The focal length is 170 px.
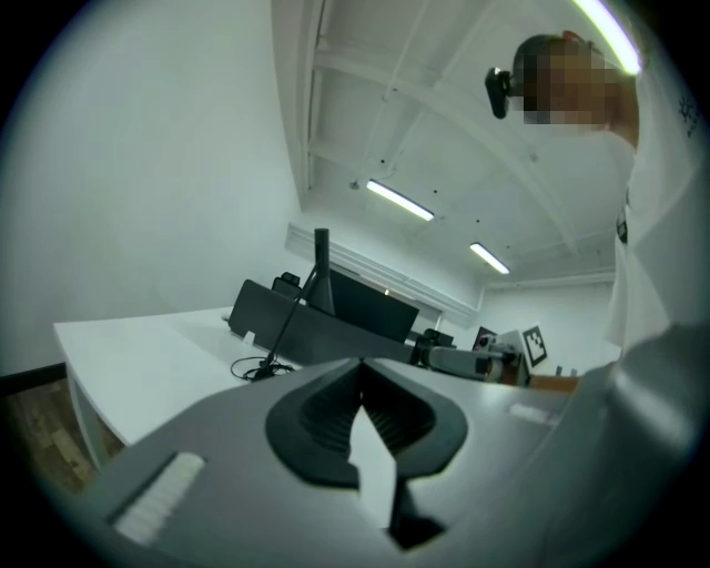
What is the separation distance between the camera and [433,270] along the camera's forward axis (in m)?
3.938

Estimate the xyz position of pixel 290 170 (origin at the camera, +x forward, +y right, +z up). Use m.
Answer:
(2.135, -1.001, 1.641)

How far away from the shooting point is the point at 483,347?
24.2 centimetres

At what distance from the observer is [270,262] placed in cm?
292.4

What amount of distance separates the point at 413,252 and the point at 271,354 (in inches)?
154.37

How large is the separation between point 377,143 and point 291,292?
9.429ft

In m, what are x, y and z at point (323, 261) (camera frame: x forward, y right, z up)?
(0.507, -0.105, 0.059)

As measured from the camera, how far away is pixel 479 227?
9.632 ft

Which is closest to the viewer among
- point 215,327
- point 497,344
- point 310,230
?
point 497,344

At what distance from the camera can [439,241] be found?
3818mm

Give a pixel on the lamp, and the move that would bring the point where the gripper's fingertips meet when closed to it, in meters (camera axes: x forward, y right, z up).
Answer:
(322, 271), offset (0.411, -0.119, 0.082)

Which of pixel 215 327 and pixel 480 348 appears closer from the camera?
pixel 480 348

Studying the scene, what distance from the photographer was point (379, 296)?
3.000 feet

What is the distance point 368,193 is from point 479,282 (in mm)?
3857

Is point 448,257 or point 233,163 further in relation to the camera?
point 448,257

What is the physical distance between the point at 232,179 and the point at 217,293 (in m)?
1.254

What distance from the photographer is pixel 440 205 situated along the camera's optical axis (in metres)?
2.916

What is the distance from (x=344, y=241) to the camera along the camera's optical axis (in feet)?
11.999
